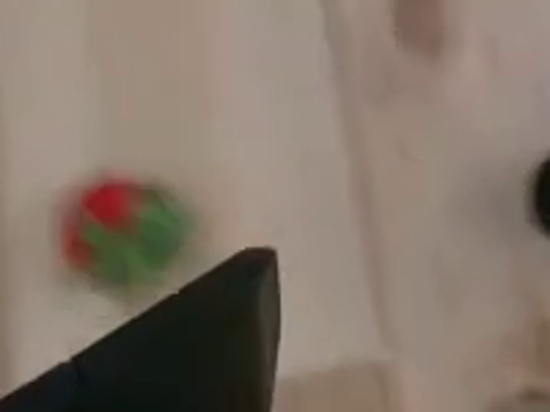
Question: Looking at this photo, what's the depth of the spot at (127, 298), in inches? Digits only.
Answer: 11.5

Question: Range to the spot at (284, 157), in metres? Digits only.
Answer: 0.275

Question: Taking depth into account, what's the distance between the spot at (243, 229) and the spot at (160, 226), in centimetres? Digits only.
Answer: 2.4

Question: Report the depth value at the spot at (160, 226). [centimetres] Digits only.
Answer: 27.7

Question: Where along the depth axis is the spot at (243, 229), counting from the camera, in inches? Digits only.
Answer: 11.0

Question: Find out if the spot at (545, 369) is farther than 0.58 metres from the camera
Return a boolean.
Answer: false

